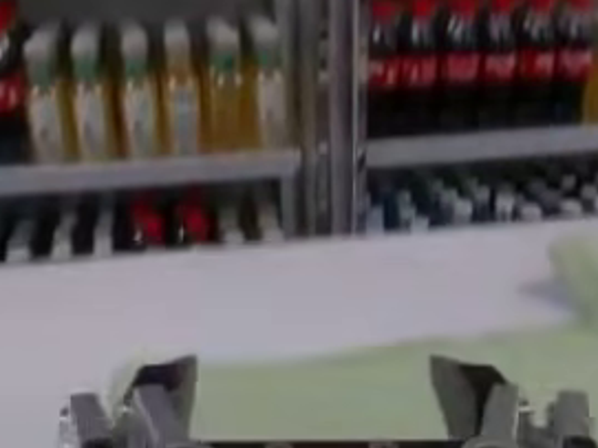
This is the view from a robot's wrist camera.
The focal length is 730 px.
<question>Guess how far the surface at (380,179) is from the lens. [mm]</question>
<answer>Maybe 1488 mm.</answer>
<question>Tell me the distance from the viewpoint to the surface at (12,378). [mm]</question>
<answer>Looks like 500 mm.</answer>
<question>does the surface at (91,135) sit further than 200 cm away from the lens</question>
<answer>no</answer>
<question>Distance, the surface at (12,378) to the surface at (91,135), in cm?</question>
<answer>Best guess: 70.7 cm.</answer>
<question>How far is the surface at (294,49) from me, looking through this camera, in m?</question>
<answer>Close to 1.190 m.</answer>
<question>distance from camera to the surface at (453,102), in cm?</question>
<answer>About 126.7 cm from the camera.</answer>
